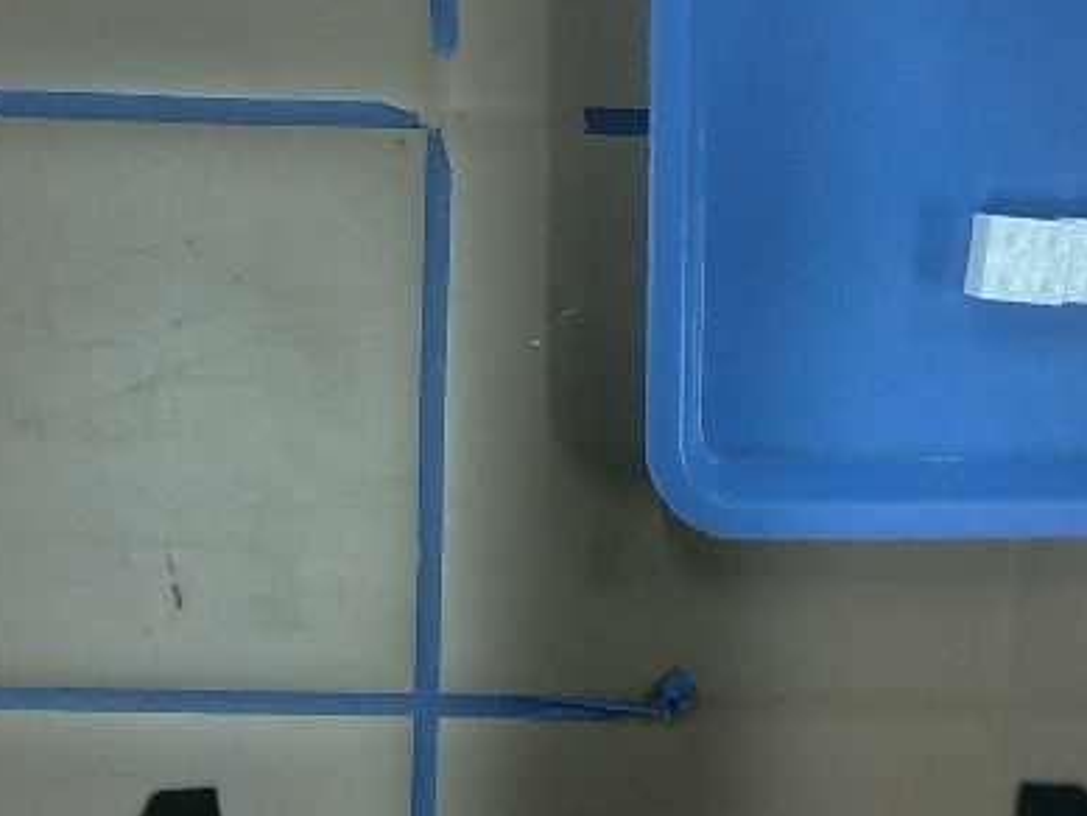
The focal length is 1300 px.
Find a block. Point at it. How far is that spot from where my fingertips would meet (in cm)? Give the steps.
Where the fingertips would meet: at (624, 800), depth ≈ 16.0 cm
Block: at (1015, 252), depth ≈ 49.2 cm
Forward = object depth - fingertip depth = 49.2 - 16.0 = 33.2 cm
Right of the fingertips ≈ 17.4 cm
Down from the fingertips ≈ -8.9 cm
Straight-line distance = sqrt(forward^2 + right^2 + down^2) = sqrt(33.2^2 + 17.4^2 + (-8.9)^2) = 38.5 cm
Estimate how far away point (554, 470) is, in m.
0.523
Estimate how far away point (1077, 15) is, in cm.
49.9
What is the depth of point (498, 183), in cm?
50.6
